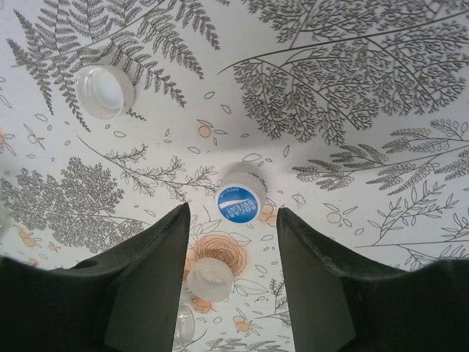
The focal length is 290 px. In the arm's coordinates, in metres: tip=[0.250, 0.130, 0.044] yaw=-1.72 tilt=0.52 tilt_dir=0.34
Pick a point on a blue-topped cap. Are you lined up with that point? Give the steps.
Blue-topped cap: pixel (241, 200)
Where the gripper would land: (241, 194)
Gap right in the picture ~ 0.000 m
Gap up in the picture ~ -0.004 m
Picture right, in the arm's axes = (cos(yaw), sin(yaw)) = (cos(-1.72), sin(-1.72)) = (-0.149, -0.989)
Picture up, in the arm's axes = (-sin(yaw), cos(yaw)) = (0.989, -0.149)
Move = gap right * picture right + gap up * picture up = 0.000 * (-0.149, -0.989) + (-0.004) * (0.989, -0.149) = (-0.004, 0.001) m
New position = tip + move = (0.250, 0.130) + (-0.004, 0.001) = (0.246, 0.131) m
Distance to move = sqrt((-0.004)**2 + 0.001**2) = 0.004 m
Lined up (within 0.02 m)? 0.004 < 0.02, so yes
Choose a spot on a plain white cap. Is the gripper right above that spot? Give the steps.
Plain white cap: pixel (105, 89)
Where the gripper would land: (241, 194)
Gap right in the picture ~ -0.087 m
Gap up in the picture ~ 0.054 m
Picture right, in the arm's axes = (cos(yaw), sin(yaw)) = (cos(-1.72), sin(-1.72)) = (-0.149, -0.989)
Picture up, in the arm's axes = (-sin(yaw), cos(yaw)) = (0.989, -0.149)
Move = gap right * picture right + gap up * picture up = -0.087 * (-0.149, -0.989) + 0.054 * (0.989, -0.149) = (0.066, 0.078) m
New position = tip + move = (0.250, 0.130) + (0.066, 0.078) = (0.316, 0.208) m
Distance to move = sqrt(0.066**2 + 0.078**2) = 0.102 m
Lined up (within 0.02 m)? 0.102 >= 0.02, so no
